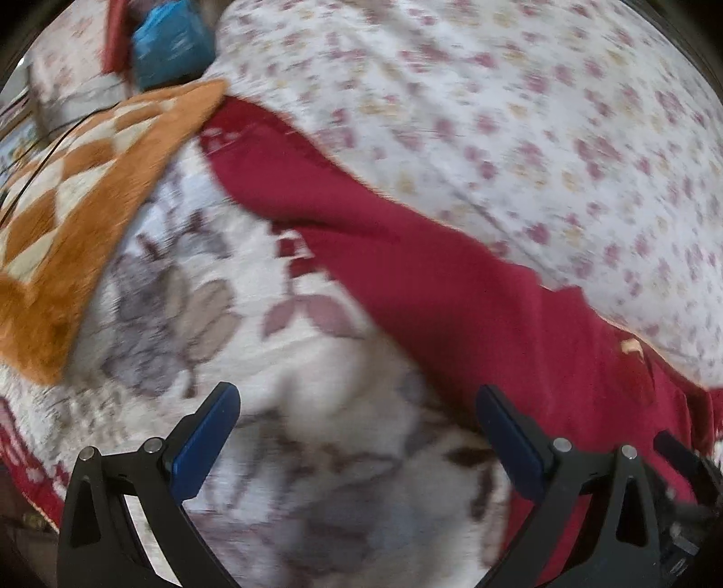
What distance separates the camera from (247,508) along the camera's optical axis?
10.9 cm

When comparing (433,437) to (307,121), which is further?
(307,121)

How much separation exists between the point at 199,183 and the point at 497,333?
26.4 centimetres

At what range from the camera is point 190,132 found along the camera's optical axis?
0.654ft

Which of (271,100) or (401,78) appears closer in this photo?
(401,78)

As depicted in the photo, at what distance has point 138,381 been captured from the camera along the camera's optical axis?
6.02 inches

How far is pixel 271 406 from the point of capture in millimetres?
155

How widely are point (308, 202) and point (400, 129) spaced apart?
0.15m

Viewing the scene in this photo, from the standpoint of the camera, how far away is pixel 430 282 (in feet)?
0.67

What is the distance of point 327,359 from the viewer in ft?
0.59

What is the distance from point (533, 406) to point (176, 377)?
0.23 metres

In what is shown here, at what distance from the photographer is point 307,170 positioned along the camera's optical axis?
24.3 cm

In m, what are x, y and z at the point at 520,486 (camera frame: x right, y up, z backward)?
(0.051, -0.057, -0.062)

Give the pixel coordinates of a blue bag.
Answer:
(171, 40)

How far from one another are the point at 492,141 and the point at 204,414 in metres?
0.35

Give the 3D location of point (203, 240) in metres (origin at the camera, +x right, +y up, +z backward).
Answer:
(-0.132, 0.053, -0.206)

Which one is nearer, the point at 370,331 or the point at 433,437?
the point at 433,437

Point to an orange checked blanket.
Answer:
(81, 190)

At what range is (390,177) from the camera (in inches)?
12.24

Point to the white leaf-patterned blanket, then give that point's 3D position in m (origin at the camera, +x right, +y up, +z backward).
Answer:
(203,294), at (-0.128, 0.007, -0.205)
